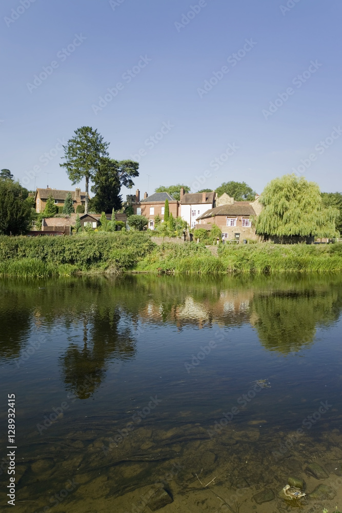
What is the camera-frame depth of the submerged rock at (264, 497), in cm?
519.9
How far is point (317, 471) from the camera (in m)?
5.707
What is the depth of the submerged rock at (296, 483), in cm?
541.4
